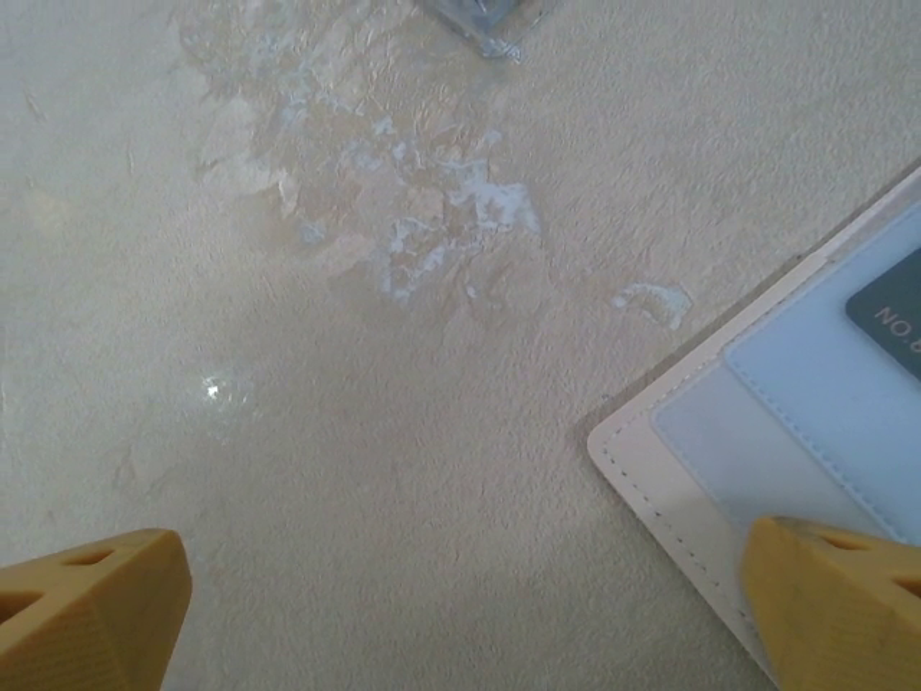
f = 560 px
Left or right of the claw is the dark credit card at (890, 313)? right
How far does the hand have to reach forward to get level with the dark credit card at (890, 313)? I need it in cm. around 2.2 centimetres
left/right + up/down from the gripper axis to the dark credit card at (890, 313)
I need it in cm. right by 7.6 centimetres and up by 3.3 centimetres
